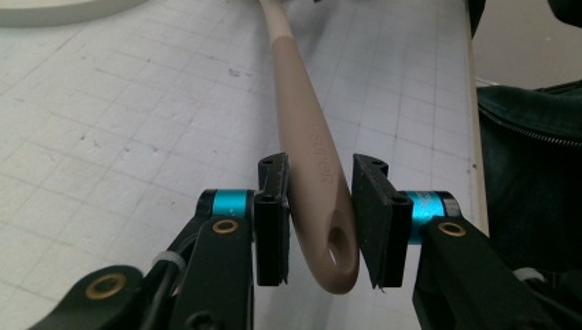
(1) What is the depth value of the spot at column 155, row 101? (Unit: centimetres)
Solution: It's about 17.8 cm away.
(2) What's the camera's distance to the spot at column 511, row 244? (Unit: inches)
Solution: The spot at column 511, row 244 sits about 9.6 in away.
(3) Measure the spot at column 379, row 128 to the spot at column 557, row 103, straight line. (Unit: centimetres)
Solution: They're about 17.9 cm apart.
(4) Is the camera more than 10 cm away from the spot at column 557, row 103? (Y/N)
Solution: Y
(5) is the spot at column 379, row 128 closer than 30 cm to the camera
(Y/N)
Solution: Y
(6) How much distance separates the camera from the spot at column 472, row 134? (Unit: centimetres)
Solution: It's 19.5 cm away.
